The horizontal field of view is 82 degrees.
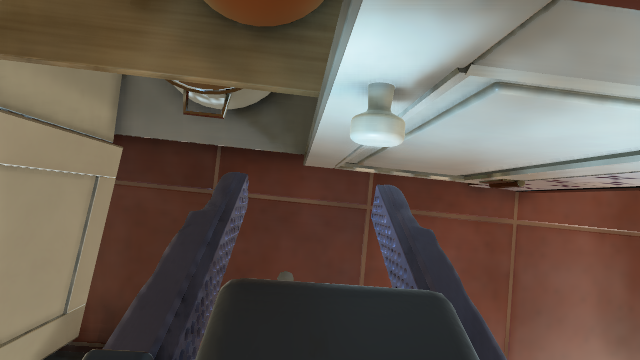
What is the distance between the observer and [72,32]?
38.8cm

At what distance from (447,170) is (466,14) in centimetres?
49.0

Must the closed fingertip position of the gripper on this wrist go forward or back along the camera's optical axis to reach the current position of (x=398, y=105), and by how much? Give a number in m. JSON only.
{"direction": "forward", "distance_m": 0.074}

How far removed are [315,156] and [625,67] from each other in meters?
0.43

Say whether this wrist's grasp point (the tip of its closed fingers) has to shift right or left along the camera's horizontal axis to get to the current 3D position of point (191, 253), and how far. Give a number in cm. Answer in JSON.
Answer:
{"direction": "left", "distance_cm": 3.2}

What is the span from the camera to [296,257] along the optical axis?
0.78 m

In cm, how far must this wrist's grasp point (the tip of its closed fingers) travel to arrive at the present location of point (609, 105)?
17.8

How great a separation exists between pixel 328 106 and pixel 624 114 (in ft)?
0.59

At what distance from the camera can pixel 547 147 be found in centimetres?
33.7

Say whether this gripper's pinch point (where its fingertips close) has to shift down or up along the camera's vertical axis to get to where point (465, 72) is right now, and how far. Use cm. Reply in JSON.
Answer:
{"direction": "up", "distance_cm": 5.6}

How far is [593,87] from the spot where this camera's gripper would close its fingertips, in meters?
0.14

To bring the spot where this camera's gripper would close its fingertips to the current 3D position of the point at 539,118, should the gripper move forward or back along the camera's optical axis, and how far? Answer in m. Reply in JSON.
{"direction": "forward", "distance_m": 0.078}

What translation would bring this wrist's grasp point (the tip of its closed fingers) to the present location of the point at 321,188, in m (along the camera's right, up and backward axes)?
(0.007, -0.011, -0.621)

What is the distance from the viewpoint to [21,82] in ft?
1.51

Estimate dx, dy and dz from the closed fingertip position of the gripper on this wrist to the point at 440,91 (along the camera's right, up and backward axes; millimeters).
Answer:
(68, 54, -31)

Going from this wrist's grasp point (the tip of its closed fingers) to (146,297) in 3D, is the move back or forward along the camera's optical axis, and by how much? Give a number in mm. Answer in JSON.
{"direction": "back", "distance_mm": 81}

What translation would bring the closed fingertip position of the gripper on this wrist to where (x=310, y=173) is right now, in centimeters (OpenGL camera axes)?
(-1.6, 2.1, -62.1)

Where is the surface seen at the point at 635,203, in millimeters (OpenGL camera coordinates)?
(712, -53, -839)

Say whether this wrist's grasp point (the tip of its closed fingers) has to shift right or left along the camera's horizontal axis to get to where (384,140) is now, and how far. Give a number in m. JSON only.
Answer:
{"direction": "right", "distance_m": 0.038}

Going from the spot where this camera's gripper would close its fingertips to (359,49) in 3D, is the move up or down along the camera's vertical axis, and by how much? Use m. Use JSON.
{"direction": "up", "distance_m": 0.064}
